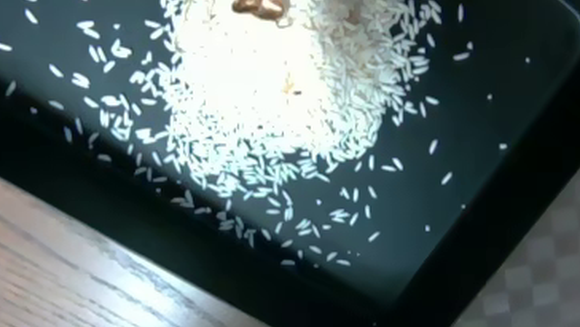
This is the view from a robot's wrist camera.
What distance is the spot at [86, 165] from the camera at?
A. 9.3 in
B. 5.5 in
A. 9.3 in

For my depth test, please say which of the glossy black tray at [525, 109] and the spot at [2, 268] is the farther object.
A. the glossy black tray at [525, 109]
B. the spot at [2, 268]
B. the spot at [2, 268]

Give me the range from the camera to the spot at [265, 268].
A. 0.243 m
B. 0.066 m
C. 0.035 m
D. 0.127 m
A. 0.243 m

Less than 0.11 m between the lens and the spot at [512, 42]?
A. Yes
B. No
B. No

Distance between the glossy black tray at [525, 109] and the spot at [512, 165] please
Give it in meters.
0.025 m

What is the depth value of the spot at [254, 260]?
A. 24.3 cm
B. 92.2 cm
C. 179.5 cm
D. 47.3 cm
A. 24.3 cm

